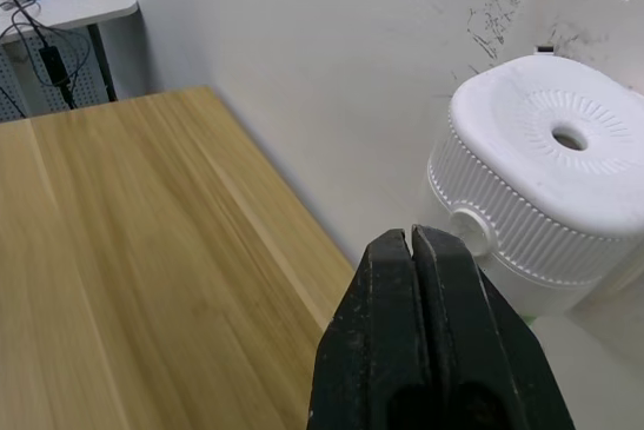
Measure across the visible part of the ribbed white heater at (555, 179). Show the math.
Real size: about 5.6 cm
Edges: (459, 89), (630, 249)
Size in the image = sqrt((630 - 459)^2 + (249 - 89)^2) = 234 px
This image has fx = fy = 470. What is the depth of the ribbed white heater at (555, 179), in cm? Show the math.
Distance from the camera = focal length * real size / size in the image = 470 * 5.6 / 234 = 11.2 cm
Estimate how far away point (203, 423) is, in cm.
28.5
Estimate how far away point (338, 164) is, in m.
0.41
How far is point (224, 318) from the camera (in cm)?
34.0
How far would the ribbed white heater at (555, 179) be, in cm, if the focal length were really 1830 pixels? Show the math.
Distance from the camera = focal length * real size / size in the image = 1830 * 5.6 / 234 = 43.8 cm
